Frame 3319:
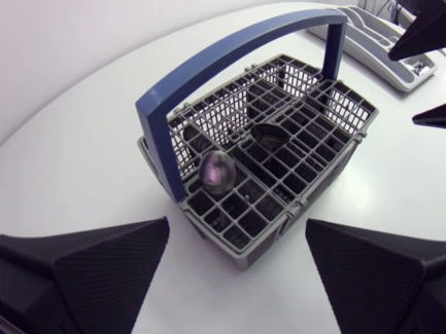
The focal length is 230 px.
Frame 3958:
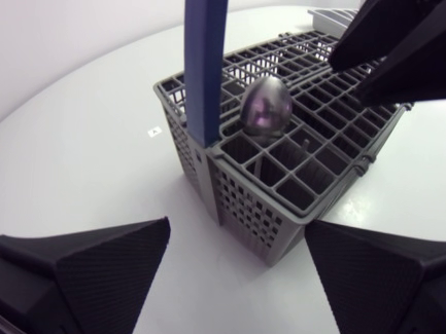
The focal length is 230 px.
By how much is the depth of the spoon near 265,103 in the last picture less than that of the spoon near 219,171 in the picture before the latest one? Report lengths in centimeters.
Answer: 4.8 centimeters
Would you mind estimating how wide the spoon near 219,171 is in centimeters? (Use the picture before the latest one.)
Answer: 2.6 centimeters
